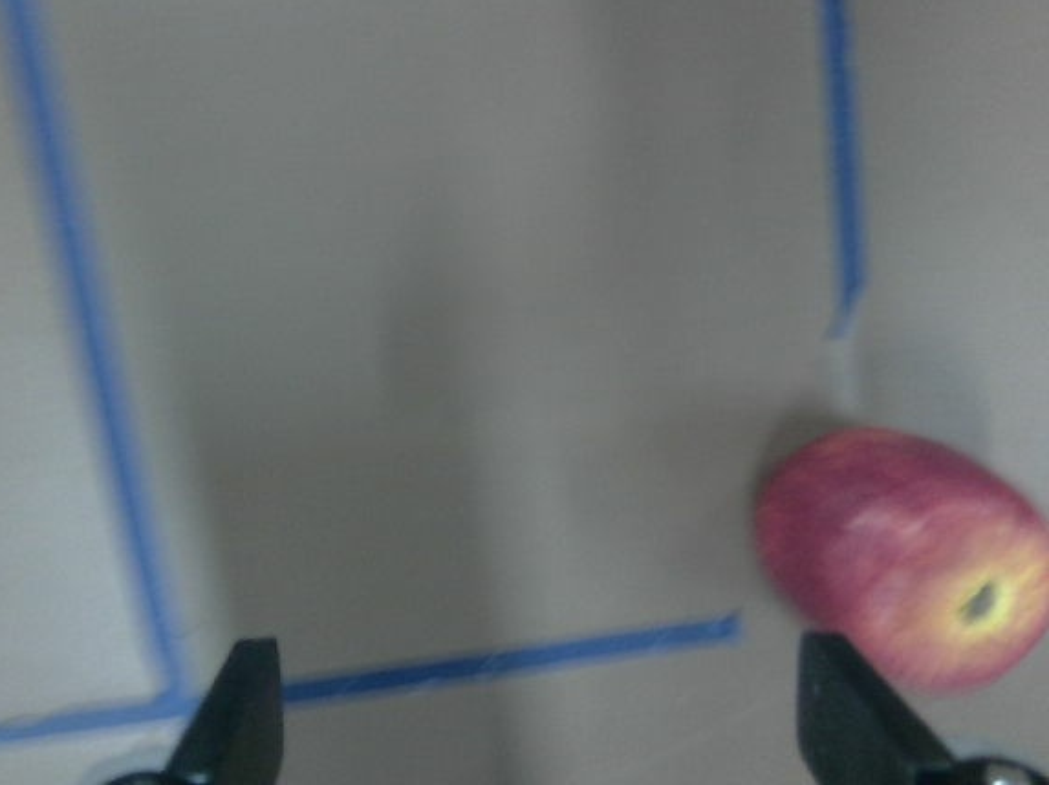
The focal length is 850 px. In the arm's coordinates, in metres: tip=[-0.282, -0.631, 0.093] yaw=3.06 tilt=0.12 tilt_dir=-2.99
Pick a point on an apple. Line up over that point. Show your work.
Apple: pixel (899, 546)
Going straight down, the gripper lands at: (470, 502)
Gap right in the image ≈ 0.114 m
Gap up in the image ≈ -0.006 m
Image right, in the arm's axes = (cos(yaw), sin(yaw)) = (cos(3.06), sin(3.06)) = (-0.997, 0.082)
Image up, in the arm's axes = (-sin(yaw), cos(yaw)) = (-0.082, -0.997)
Move = gap right * image right + gap up * image up = 0.114 * (-0.997, 0.082) + (-0.006) * (-0.082, -0.997) = (-0.113, 0.015) m
New position = tip + move = (-0.282, -0.631) + (-0.113, 0.015) = (-0.395, -0.616) m
Distance to move = sqrt((-0.113)^2 + 0.015^2) = 0.114 m
Lined up already (within 0.02 m)? 0.114 >= 0.02, so no
